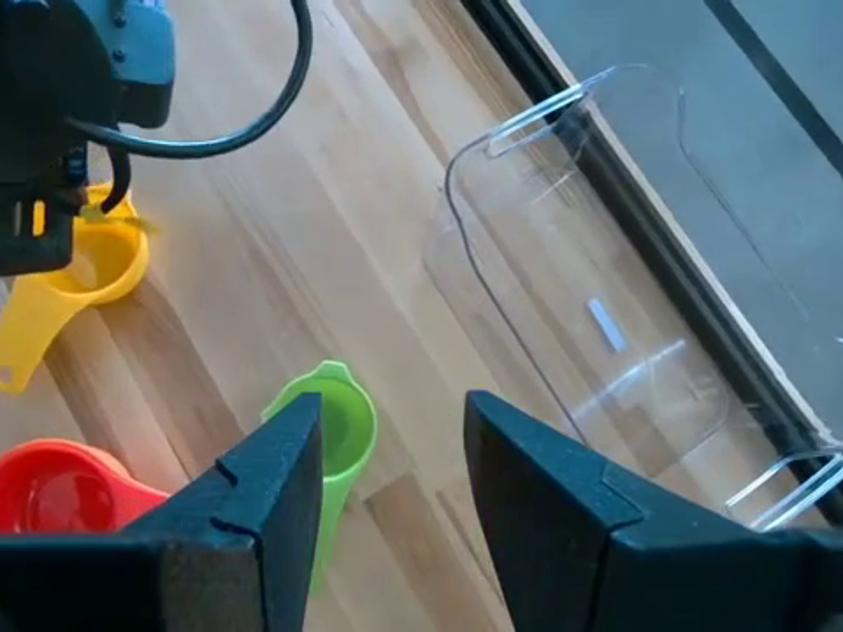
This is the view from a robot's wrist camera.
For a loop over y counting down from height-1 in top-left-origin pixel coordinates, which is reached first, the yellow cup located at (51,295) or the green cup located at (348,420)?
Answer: the green cup
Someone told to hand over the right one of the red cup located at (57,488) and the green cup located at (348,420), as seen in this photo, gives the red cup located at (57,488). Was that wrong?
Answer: yes
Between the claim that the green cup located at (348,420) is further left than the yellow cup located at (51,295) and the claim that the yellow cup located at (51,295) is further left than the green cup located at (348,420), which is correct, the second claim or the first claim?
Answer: the second claim
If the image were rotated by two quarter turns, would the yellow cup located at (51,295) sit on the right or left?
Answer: right
